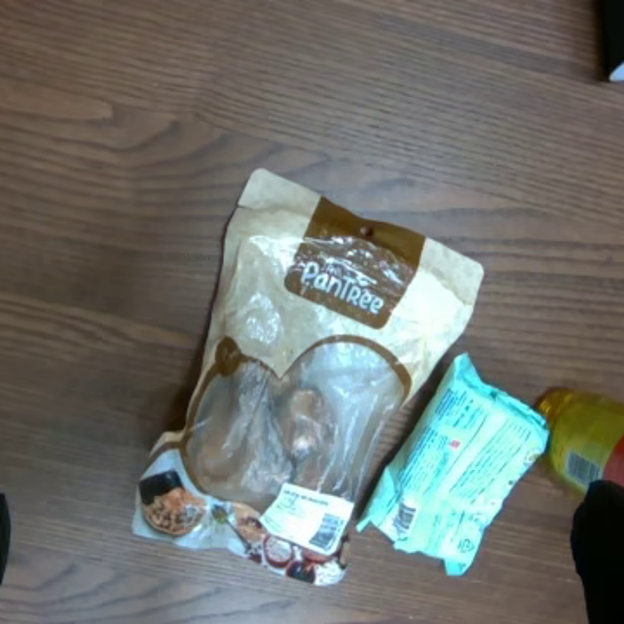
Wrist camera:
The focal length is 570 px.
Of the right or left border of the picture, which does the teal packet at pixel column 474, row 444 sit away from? Left.
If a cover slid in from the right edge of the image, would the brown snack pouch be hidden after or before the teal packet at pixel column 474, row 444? After.
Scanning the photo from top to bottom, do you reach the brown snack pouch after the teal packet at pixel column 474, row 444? No.
